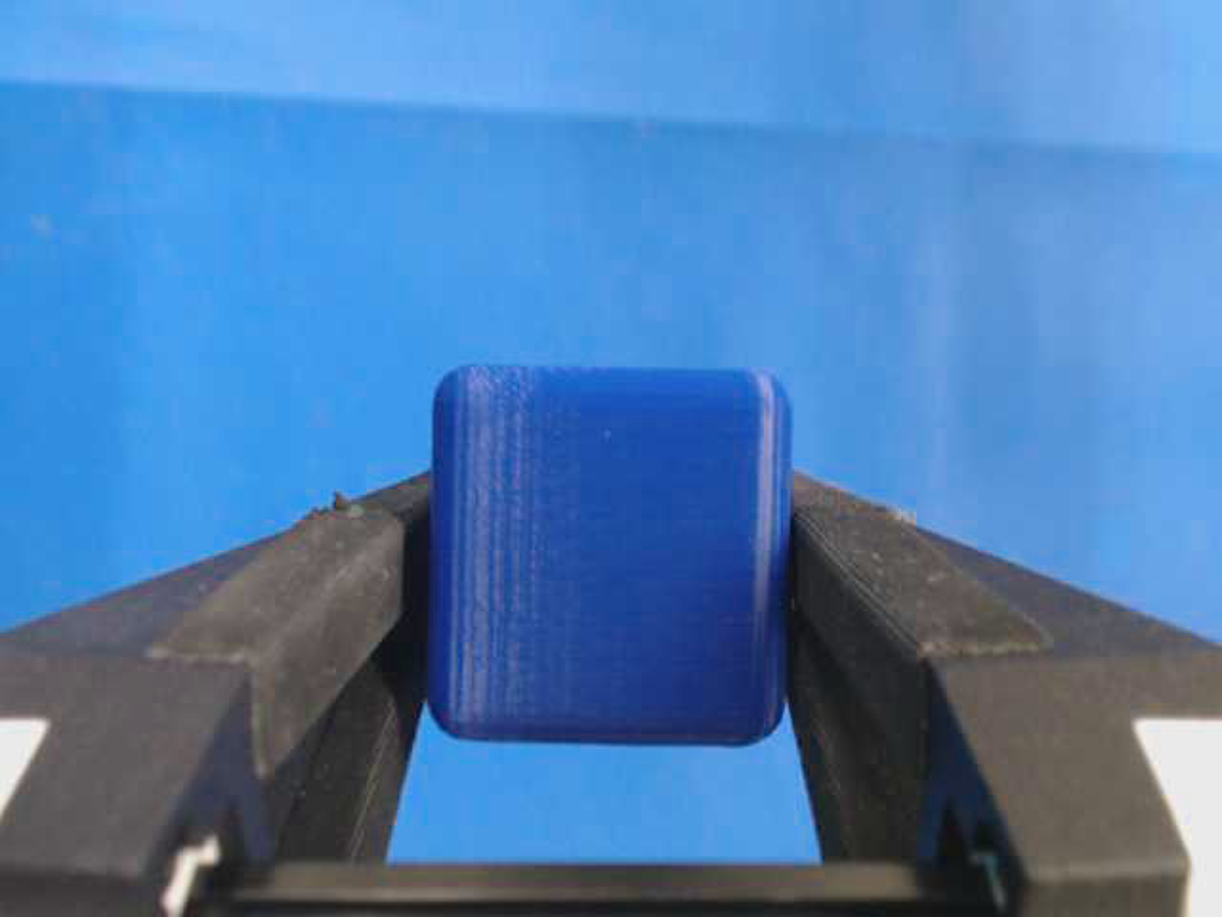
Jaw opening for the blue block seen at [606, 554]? Best guess: 3.8 cm.
